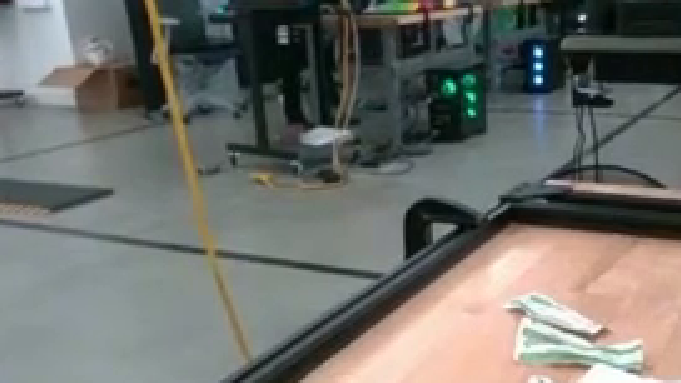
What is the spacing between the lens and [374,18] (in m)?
4.260

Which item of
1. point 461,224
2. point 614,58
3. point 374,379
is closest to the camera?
point 374,379

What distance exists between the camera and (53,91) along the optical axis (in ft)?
18.951

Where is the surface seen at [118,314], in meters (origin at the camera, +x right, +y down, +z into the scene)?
(-0.716, 0.415, 2.849)

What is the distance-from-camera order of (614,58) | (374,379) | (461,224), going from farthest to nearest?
(614,58) → (461,224) → (374,379)

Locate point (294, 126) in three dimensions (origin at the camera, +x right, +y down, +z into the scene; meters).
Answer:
(-0.243, -0.369, 4.945)

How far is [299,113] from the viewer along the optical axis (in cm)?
492.1

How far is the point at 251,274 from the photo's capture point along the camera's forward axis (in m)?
3.114

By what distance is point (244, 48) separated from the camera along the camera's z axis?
4.526 m

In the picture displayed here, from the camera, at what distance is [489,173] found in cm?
424.1

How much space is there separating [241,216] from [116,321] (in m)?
1.143

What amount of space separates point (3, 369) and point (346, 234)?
1.420m

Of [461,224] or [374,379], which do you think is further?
[461,224]

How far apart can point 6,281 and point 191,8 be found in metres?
2.041

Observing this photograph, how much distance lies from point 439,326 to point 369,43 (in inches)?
165.17

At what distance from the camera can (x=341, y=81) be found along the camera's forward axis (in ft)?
15.460

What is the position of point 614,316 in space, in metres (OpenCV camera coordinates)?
(0.197, 0.090, 0.558)

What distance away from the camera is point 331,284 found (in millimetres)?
2954

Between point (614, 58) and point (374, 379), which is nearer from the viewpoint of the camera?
point (374, 379)

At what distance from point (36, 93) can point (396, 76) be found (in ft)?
8.564

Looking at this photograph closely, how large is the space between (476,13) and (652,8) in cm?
372.2

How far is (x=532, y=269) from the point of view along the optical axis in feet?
2.173
